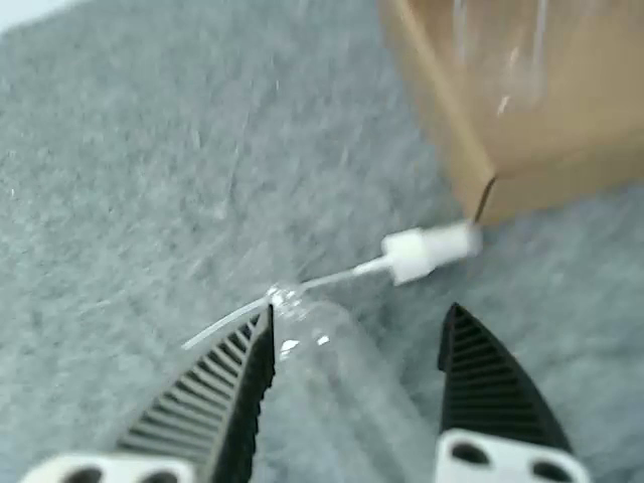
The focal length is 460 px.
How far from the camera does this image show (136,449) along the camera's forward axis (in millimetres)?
75

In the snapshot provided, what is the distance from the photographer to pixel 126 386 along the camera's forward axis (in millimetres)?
207

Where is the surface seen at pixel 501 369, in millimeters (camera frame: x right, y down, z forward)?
(39, 27, 95)

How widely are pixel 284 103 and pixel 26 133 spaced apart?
0.13m

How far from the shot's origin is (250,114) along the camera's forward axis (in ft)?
0.73

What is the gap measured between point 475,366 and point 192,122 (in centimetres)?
17.7

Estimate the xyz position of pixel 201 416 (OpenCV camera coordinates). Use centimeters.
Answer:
(-2.0, 3.1, 8.2)

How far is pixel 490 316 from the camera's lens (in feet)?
0.63

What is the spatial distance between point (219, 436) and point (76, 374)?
0.545 feet

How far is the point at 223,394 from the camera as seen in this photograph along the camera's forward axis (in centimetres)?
8.7

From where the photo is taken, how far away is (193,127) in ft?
0.73

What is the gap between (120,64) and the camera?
0.23 metres

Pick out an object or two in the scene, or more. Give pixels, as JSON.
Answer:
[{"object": "clear bottle", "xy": [332, 352]}]

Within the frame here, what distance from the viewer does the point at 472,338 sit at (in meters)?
0.11

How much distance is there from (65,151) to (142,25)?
7.3 cm
